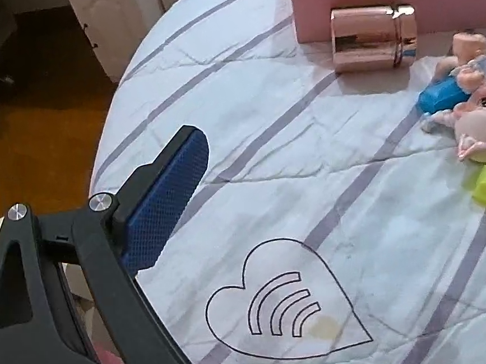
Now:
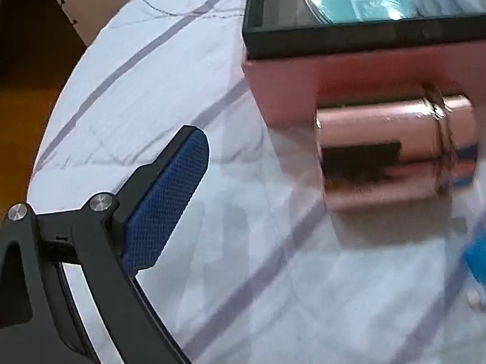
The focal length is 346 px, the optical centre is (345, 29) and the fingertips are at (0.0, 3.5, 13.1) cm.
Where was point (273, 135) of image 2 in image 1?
[302, 46]
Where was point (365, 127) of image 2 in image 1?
[356, 18]
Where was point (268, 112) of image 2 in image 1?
[301, 28]
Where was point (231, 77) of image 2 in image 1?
[275, 20]
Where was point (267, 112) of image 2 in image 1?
[300, 28]
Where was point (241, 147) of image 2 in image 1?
[283, 50]
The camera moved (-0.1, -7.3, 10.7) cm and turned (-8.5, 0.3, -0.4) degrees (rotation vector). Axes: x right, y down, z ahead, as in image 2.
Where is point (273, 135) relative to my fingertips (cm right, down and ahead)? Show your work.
In image 1: (302, 46)
Lens distortion: small
Without the rotation = (302, 46) rotated by (8.5, -0.3, 0.4) degrees = (300, -6)
Parallax in y = -6 - 135 = -141 px
Pixels from centre = -6 - 29 = -35 px
Depth = (focal length × move down - pixels from centre × move ahead) / parallax = (346 × (-7.3) - (-35) × 10.7) / (-141) = (-2525.8 - (-374.5)) / (-141) = -2151.3 / (-141) = 15.3 cm
Right of the camera ≈ -3.3 cm
Down from the camera ≈ 4.9 cm
Offset = (right, down, depth) - fingertips = (-3.3, 4.9, 15.3) - (0.0, 3.5, 13.1) = (-3.3, 1.4, 2.2) cm
Between the fingers? no
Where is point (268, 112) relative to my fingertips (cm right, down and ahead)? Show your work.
In image 1: (301, 28)
Lens distortion: small
Without the rotation = (301, 28) rotated by (8.5, -0.3, 0.4) degrees = (299, -24)
Parallax in y = -24 - 112 = -136 px
Pixels from centre = -24 - 29 = -53 px
Depth = (focal length × move down - pixels from centre × move ahead) / parallax = (346 × (-7.3) - (-53) × 10.7) / (-136) = (-2525.8 - (-567.1)) / (-136) = -1958.7 / (-136) = 14.4 cm
Right of the camera ≈ -3.4 cm
Down from the camera ≈ 3.6 cm
Offset = (right, down, depth) - fingertips = (-3.4, 3.6, 14.4) - (0.0, 3.5, 13.1) = (-3.4, 0.1, 1.3) cm
Between the fingers? maybe
